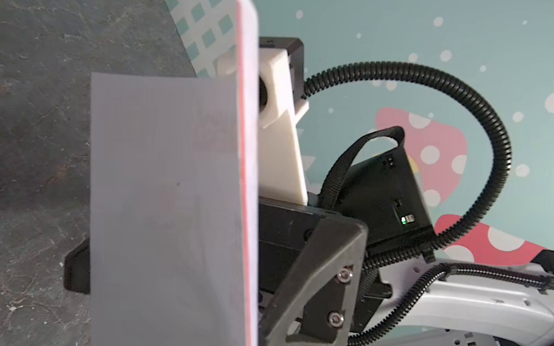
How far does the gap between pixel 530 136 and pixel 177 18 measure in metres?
0.75

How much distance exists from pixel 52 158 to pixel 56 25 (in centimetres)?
20.4

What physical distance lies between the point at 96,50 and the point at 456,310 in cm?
57.9

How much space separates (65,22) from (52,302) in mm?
381

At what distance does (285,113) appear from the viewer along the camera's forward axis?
0.663ft

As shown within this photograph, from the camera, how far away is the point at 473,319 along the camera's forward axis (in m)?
0.37

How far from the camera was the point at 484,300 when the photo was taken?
0.37 metres

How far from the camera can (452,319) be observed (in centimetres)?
36.4

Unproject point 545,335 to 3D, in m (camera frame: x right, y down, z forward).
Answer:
(0.268, 0.154, 0.378)

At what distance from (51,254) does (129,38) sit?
1.385ft

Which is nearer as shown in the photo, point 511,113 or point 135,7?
point 511,113

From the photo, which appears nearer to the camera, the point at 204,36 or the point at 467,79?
the point at 467,79

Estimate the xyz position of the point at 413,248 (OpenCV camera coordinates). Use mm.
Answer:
(90, 48, 251)

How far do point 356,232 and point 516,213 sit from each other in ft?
2.08

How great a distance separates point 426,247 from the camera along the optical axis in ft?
0.82

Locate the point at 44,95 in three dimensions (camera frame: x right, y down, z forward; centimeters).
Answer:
(-28.5, -8.7, 44.8)

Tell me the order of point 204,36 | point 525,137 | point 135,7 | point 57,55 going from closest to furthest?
1. point 57,55
2. point 525,137
3. point 135,7
4. point 204,36

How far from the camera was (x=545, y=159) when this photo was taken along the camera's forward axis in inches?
26.04

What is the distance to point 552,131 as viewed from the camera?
0.66 m

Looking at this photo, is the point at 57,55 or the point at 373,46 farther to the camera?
the point at 373,46

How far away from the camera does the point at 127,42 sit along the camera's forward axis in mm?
655

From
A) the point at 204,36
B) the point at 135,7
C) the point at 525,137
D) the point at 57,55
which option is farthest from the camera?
the point at 204,36

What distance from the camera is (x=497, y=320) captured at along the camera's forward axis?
1.216 feet
